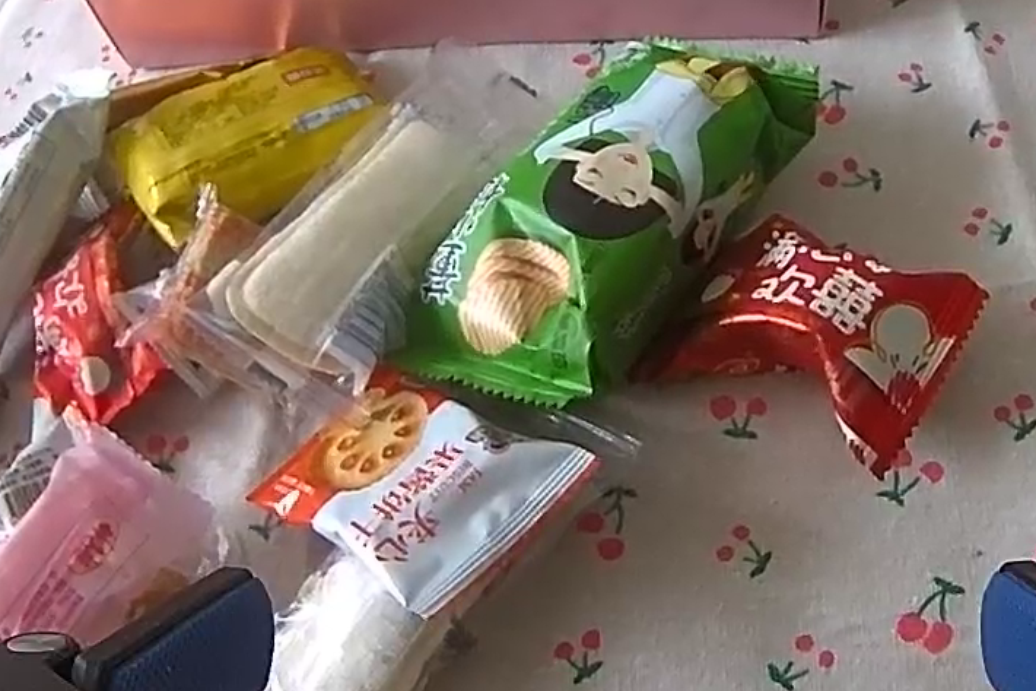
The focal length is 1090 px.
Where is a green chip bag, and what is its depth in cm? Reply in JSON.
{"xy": [610, 224], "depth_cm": 24.5}
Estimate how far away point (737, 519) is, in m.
0.244
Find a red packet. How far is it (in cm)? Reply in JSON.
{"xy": [839, 327], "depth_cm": 23.3}
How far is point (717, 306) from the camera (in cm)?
25.4
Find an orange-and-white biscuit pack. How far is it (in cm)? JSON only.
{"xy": [428, 497], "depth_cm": 21.9}
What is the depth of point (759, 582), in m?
0.235
